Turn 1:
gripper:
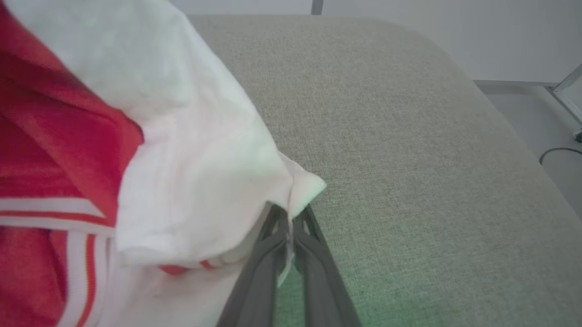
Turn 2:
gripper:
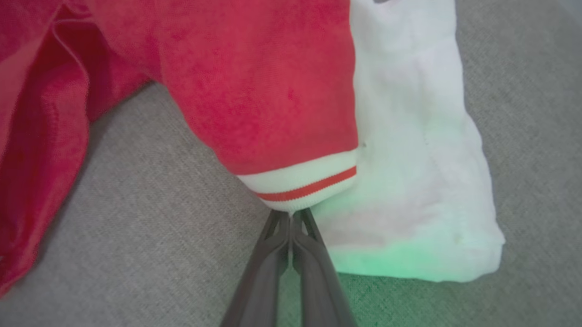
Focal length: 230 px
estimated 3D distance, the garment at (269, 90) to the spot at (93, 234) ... 108 mm
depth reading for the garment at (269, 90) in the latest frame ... 80 mm
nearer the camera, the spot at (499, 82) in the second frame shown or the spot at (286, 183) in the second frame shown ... the spot at (286, 183) in the second frame shown
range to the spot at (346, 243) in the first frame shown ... 120 mm
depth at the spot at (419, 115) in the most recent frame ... 103 mm
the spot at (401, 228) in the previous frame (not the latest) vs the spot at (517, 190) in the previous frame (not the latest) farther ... the spot at (517, 190) in the previous frame (not the latest)
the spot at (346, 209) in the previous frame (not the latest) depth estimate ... 132 mm
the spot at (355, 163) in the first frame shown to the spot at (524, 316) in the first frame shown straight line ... 120 mm
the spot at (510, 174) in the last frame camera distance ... 110 mm
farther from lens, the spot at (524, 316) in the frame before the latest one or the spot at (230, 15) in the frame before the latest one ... the spot at (230, 15) in the frame before the latest one
